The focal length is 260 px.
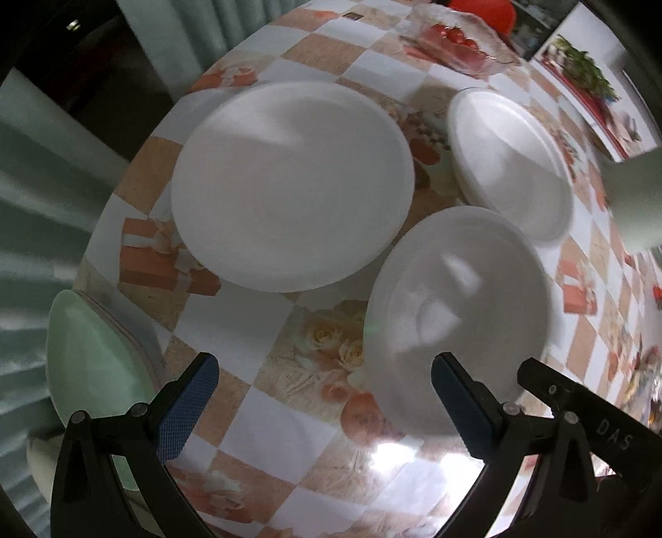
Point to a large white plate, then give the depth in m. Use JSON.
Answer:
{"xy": [289, 182], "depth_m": 0.164}

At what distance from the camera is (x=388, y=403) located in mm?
119

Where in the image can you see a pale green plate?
[91, 364]

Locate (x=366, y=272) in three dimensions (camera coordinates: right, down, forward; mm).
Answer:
(26, -6, 161)

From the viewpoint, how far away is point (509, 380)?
0.12m

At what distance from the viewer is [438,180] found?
168 mm

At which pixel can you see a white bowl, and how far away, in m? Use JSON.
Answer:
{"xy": [459, 314], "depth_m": 0.154}

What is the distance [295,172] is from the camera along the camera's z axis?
165mm

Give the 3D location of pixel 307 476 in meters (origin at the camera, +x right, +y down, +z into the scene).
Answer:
(-0.014, 0.145, 0.150)

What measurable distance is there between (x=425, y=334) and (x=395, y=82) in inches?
8.58

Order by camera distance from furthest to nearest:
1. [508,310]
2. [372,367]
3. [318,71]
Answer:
[318,71], [508,310], [372,367]

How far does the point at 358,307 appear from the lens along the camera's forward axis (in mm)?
160

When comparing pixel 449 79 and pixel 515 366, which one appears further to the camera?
pixel 449 79

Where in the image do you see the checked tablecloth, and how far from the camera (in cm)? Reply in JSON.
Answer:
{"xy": [281, 431], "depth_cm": 15.2}

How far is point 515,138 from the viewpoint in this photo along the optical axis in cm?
17.0

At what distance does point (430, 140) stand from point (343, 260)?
0.457 feet

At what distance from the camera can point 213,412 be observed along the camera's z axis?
0.495 feet

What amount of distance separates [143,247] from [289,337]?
0.13 m

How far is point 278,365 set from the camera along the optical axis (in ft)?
0.51

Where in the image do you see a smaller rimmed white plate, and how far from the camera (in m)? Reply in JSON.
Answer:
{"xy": [509, 162], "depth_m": 0.173}

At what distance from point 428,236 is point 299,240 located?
7.7 centimetres

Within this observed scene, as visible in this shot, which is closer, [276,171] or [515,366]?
[515,366]
